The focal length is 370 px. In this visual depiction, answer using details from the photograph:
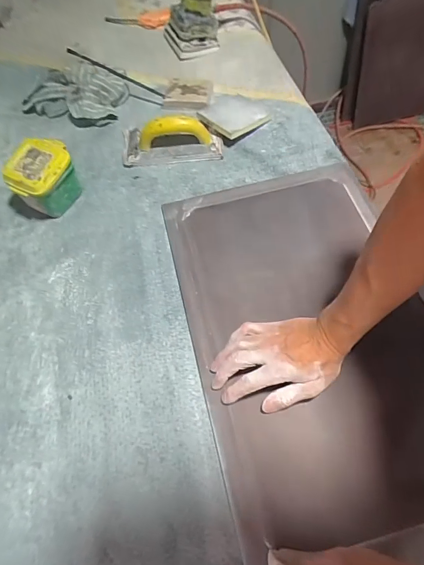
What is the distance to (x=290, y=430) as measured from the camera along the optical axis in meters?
0.471

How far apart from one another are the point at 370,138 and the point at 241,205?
142.3cm

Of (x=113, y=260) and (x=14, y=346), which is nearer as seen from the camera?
(x=14, y=346)

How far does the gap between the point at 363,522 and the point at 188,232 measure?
46.1 cm

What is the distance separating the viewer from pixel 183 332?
553 mm

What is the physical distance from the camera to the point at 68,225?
66.4cm

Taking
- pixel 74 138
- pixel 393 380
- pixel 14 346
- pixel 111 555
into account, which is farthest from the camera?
pixel 74 138

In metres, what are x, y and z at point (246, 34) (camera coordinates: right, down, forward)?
(0.086, -0.614, 0.923)

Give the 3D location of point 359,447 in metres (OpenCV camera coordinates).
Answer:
(0.180, 0.202, 0.455)

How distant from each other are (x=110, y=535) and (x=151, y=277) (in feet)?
1.138

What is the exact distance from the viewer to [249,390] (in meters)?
0.465

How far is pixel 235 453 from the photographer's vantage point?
461 millimetres

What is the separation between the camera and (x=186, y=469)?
0.464 metres

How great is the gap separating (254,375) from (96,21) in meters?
1.056

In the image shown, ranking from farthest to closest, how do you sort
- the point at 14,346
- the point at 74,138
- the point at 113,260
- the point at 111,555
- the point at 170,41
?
the point at 170,41 > the point at 74,138 > the point at 113,260 > the point at 14,346 > the point at 111,555

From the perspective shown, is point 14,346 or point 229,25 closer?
point 14,346

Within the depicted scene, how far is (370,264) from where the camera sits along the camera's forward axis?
1.248ft

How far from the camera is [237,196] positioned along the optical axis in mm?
654

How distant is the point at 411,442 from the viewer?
454 millimetres

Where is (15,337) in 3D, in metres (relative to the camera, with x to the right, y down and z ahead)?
(-0.298, 0.084, 0.567)

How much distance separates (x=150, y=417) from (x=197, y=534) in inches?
5.69

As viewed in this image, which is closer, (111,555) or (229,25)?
(111,555)

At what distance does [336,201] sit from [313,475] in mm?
424
